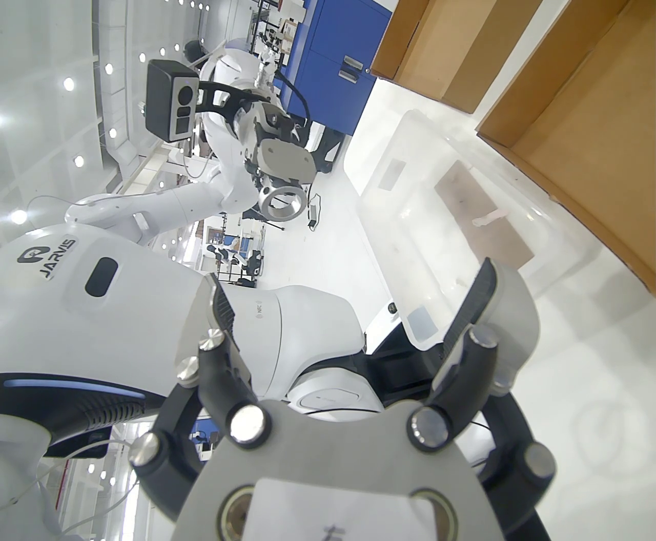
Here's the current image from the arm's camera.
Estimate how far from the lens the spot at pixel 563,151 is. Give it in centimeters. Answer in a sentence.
The range from the camera to the spot at pixel 563,151 is 26.1cm.
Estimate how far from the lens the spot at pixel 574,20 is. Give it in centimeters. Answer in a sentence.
The range from the camera to the spot at pixel 574,20 is 21.3cm.
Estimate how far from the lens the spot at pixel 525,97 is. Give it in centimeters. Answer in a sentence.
The range from the camera to the spot at pixel 525,97 is 26.6cm.
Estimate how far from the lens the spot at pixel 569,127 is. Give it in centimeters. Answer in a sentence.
The range from the camera to the spot at pixel 569,127 is 25.7cm.
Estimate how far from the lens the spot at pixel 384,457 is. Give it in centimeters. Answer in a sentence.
The range from the camera to the spot at pixel 384,457 is 5.4cm.
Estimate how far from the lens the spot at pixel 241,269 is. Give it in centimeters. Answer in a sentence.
The range from the camera to the spot at pixel 241,269 is 396.5cm.
